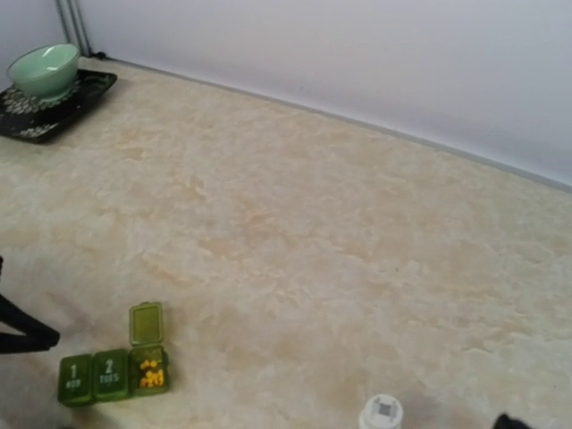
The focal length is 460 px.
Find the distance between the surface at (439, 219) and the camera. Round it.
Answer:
Roughly 48 cm.
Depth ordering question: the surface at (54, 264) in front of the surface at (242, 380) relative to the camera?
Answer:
Nope
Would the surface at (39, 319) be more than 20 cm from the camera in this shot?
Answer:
Yep
